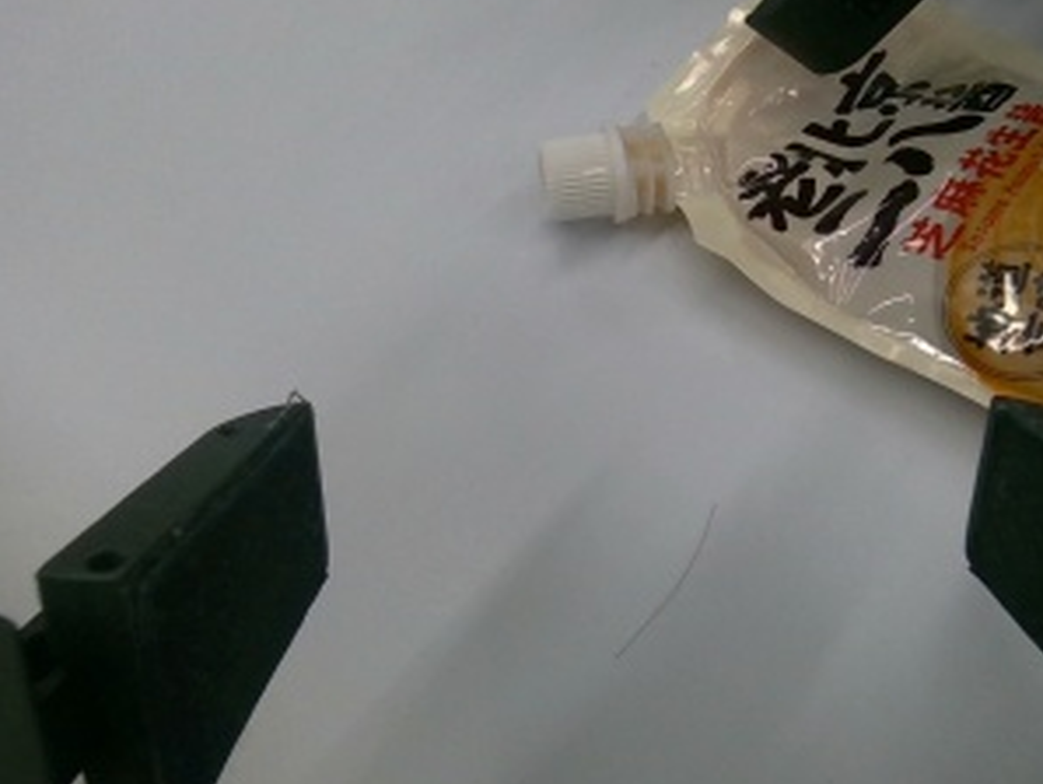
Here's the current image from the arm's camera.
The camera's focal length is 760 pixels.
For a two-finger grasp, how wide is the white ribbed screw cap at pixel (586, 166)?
The white ribbed screw cap at pixel (586, 166) measures 18mm across.

